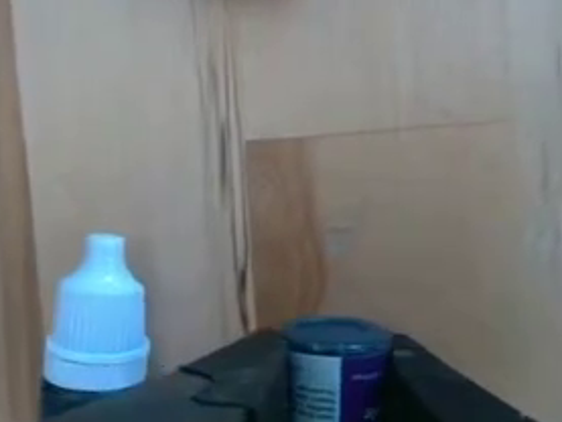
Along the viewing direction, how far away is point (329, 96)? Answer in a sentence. From where the picture was taken, point (329, 96) is about 10 cm away.
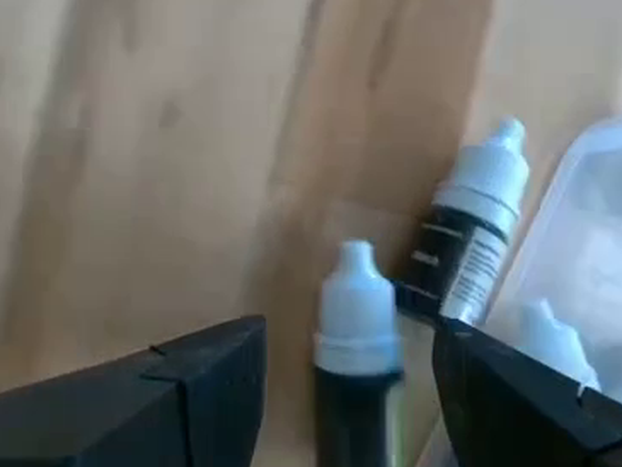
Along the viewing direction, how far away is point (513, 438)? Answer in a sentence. From where the picture was taken, point (513, 438) is about 7 cm away.
